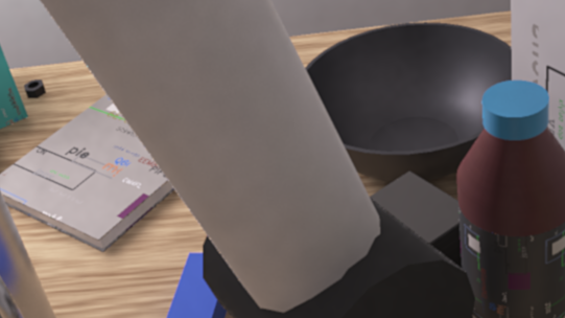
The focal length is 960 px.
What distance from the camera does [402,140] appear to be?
0.68 m

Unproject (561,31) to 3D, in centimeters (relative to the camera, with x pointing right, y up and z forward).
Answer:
(13.8, 6.3, 48.3)

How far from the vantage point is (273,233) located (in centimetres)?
35.8

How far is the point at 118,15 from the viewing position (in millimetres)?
284

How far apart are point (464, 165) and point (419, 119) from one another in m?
0.22

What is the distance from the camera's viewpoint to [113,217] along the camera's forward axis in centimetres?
65.1

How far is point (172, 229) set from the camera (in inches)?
25.58

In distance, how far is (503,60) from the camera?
66.4 centimetres

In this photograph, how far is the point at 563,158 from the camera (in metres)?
0.46

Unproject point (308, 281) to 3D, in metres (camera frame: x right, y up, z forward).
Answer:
(0.010, -0.049, 0.381)

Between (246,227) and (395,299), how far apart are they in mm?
74

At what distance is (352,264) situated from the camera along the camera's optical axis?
1.269ft
